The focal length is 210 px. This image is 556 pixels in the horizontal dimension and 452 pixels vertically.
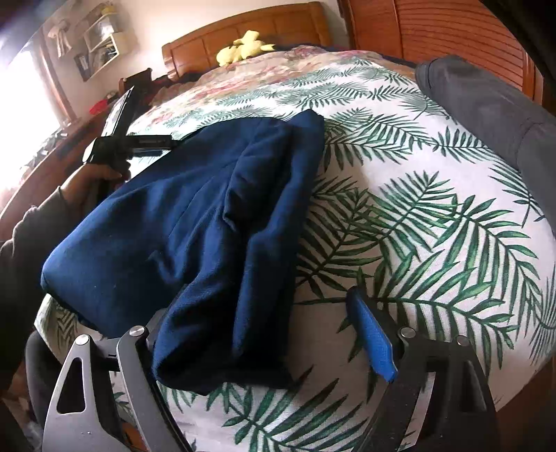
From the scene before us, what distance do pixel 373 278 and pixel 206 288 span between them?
95 mm

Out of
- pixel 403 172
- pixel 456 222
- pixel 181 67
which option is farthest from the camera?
pixel 181 67

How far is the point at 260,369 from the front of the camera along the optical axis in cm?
9.0

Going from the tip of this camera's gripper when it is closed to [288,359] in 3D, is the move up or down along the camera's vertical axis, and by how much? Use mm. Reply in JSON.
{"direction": "down", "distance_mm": 32}

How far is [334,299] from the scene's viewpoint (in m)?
0.115

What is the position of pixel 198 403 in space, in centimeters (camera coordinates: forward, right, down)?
(9.3, -4.5, 10.5)

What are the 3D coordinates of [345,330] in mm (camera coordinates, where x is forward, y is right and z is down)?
(101, 39, 53)

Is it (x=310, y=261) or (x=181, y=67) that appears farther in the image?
(x=181, y=67)

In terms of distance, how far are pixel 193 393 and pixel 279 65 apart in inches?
52.73

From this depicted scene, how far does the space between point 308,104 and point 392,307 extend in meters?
0.380

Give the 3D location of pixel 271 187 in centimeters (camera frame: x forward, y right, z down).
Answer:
(16.0, -0.1, -3.3)

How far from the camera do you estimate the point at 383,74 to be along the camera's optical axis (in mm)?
333

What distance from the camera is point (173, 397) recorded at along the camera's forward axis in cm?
9.6

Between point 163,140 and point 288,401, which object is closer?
point 288,401

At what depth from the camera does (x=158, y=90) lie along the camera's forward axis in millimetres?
1256

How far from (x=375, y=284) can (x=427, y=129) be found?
220 millimetres

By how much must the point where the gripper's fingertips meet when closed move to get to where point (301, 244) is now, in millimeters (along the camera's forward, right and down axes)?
(22, 19, -27)

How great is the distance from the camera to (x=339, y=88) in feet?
1.200

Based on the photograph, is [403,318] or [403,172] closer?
[403,318]

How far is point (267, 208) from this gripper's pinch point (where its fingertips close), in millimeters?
55

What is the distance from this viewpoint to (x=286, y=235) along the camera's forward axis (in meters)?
0.126

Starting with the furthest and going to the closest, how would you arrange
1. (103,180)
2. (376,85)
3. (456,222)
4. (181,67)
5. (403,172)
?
(181,67), (376,85), (103,180), (403,172), (456,222)

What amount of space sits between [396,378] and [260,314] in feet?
0.219

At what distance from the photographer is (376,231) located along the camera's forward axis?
13.9 centimetres

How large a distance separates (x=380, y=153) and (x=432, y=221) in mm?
109

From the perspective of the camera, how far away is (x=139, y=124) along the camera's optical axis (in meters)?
0.880

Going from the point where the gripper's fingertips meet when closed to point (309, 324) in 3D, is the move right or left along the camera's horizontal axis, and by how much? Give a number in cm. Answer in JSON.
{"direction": "right", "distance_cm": 1.9}
